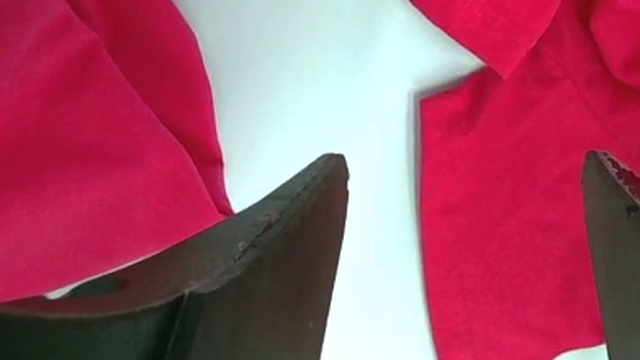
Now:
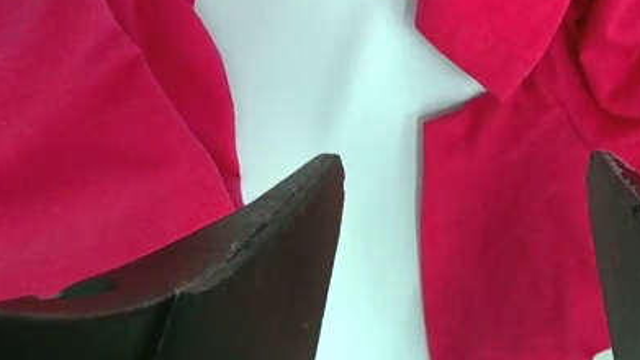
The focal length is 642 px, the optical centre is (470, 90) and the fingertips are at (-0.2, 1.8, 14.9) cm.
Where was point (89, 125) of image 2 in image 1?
[43, 120]
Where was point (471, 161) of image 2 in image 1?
[472, 139]
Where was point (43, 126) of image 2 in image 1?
out of view
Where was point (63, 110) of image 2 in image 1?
[11, 106]
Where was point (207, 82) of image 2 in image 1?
[180, 66]
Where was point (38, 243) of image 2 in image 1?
out of view
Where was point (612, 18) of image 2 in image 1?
out of view
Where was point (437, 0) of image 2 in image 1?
out of view
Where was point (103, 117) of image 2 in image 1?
[58, 111]
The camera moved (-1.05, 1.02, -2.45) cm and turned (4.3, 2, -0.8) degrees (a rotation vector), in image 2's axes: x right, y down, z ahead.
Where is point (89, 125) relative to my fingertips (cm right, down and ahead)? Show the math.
In image 1: (43, 120)
Lens distortion: small
With the camera's turn undone = (43, 120) rotated by (-4.3, -2, 0.8) degrees = (6, 164)
Shift in x = 6 - 89 = -83 px
Pixels from centre = 6 - 470 = -464 px
Depth = (focal length * move right - pixels from centre * move ahead) / shift = (642 * (-1.05) - (-464) * (-2.45)) / (-83) = (-674.1 - 1136.8) / (-83) = -1810.9 / (-83) = 21.8 cm
Right of the camera ≈ -13.1 cm
Down from the camera ≈ 1.2 cm
Offset = (right, down, depth) - fingertips = (-13.1, 1.2, 21.8) - (-0.2, 1.8, 14.9) = (-12.9, -0.6, 6.9) cm
If I closed now, would that point be between the fingertips? no
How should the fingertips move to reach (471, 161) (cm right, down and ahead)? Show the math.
In image 1: (472, 139)
Lens distortion: small
With the camera's turn undone = (472, 139) rotated by (-4.3, -2, 0.8) degrees = (448, 188)
Shift in y = 188 - 161 = 27 px
Pixels from centre = 188 - 90 = 98 px
Depth = (focal length * move down - pixels from centre * move ahead) / shift = (642 * 1.02 - 98 * (-2.45)) / 27 = (654.84 - (-240.1)) / 27 = 894.94 / 27 = 33.1 cm
Right of the camera = (x - centre x) * depth / focal length = (471 - 470) * 33.1 / 642 = 0.1 cm
Down from the camera = (y - centre y) * depth / focal length = (161 - 90) * 33.1 / 642 = 3.7 cm
Offset = (right, down, depth) - fingertips = (0.1, 3.7, 33.1) - (-0.2, 1.8, 14.9) = (0.3, 1.9, 18.2) cm
If I closed now, would that point be between the fingertips? no
